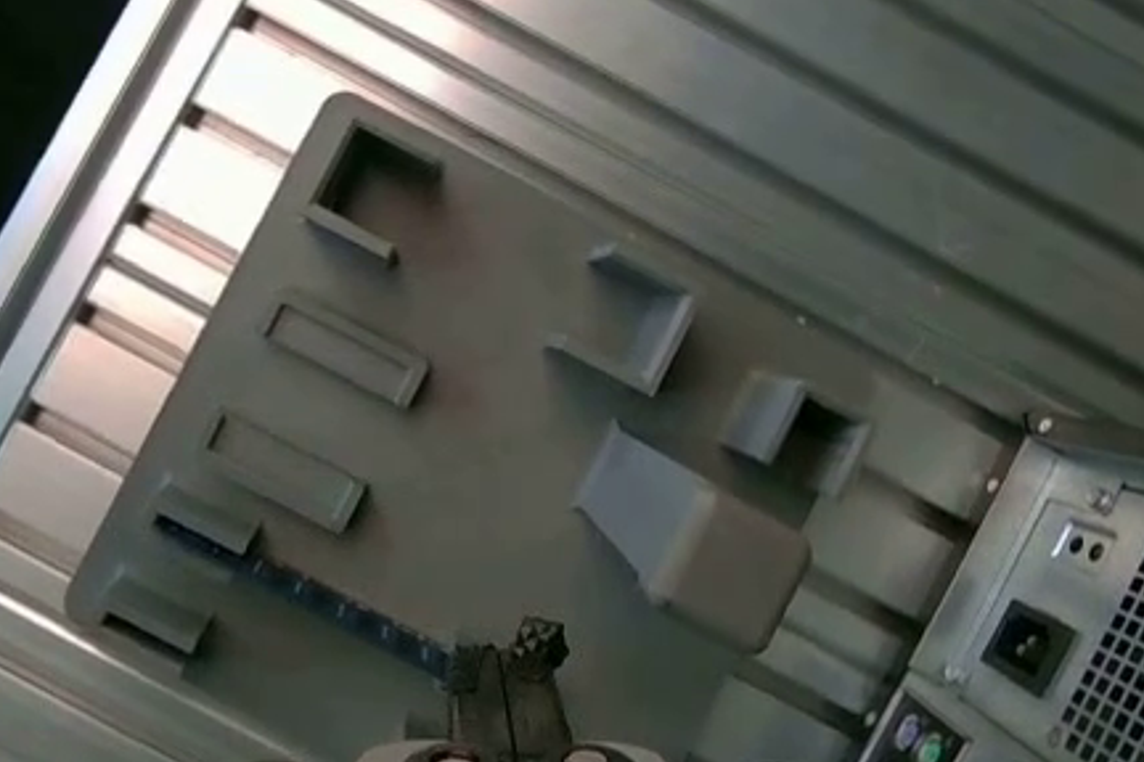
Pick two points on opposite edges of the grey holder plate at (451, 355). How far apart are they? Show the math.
Real size ≈ 20.7 cm
Opposite edges: (349, 749), (623, 221)
Apparent size = √((623 - 349)² + (749 - 221)²) = 595 px
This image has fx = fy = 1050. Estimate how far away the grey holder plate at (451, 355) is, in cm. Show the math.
Depth = focal length × real size / apparent size = 1050 × 20.7 / 595 = 36.5 cm
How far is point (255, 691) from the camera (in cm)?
36.0
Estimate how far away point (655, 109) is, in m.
0.37
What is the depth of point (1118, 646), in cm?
29.9
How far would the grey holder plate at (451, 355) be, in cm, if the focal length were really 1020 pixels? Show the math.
Depth = focal length × real size / apparent size = 1020 × 20.7 / 595 = 35.5 cm
